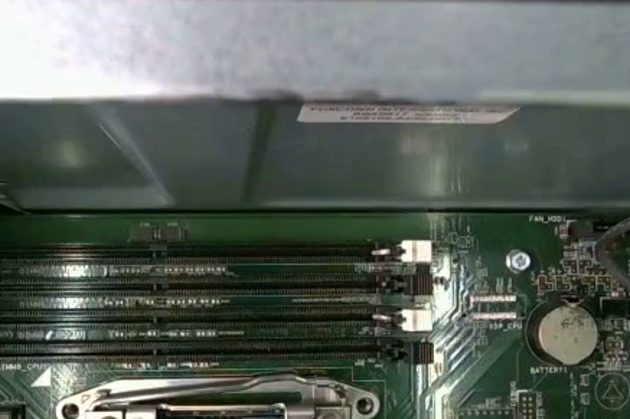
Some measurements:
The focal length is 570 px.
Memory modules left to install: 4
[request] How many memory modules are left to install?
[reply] 4 memory modules
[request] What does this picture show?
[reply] It shows the inside of a computer, with a green circuit board carrying a row of long dark slots, a round silver battery and a metal bracket, below a grey metal panel.
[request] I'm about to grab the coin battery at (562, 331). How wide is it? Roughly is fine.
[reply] 2 cm
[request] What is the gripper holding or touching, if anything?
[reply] Nothing that can be seen.
